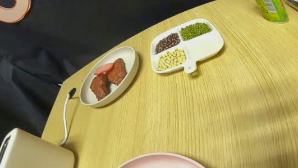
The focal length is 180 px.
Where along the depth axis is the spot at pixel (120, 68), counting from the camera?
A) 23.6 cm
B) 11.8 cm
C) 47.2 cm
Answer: C
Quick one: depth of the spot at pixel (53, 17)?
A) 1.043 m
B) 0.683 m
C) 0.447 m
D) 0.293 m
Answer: B
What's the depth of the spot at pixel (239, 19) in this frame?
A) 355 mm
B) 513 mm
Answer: A
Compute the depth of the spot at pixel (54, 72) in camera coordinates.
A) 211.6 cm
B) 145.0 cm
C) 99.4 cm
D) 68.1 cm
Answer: C
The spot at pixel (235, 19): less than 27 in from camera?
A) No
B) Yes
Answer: B
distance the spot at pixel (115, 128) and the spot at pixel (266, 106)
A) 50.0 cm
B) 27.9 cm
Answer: B
